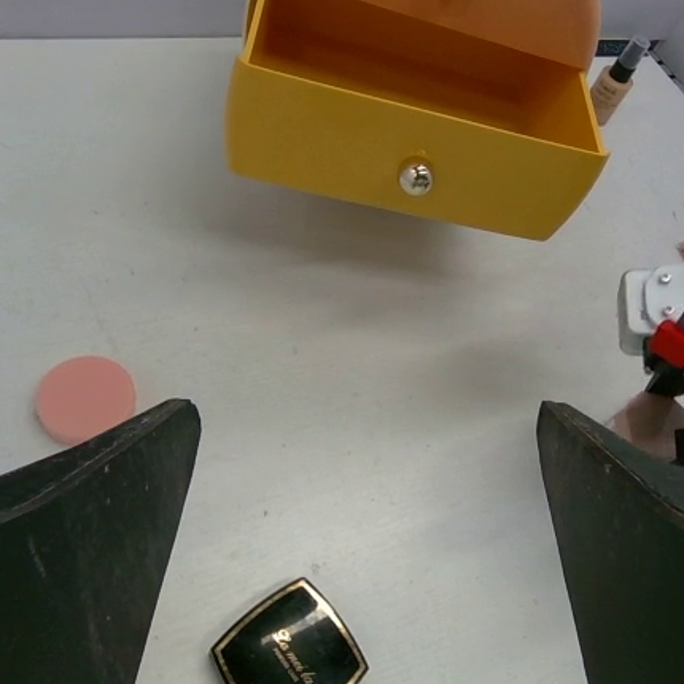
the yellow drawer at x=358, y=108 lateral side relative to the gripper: left
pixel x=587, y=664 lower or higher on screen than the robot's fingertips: lower
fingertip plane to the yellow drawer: 23.8cm
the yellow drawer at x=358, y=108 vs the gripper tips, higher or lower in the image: higher
